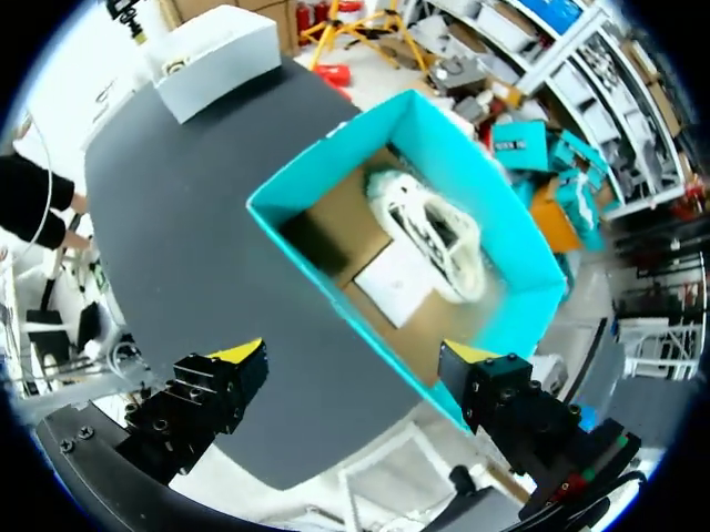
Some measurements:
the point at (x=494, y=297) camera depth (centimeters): 41.0
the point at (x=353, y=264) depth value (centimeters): 38.6
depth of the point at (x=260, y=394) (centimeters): 33.6
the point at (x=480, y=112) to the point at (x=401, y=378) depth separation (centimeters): 78.2
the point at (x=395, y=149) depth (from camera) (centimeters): 39.8
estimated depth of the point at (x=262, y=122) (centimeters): 39.5
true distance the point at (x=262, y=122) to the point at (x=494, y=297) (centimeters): 59.2
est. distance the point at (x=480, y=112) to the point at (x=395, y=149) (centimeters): 133.0
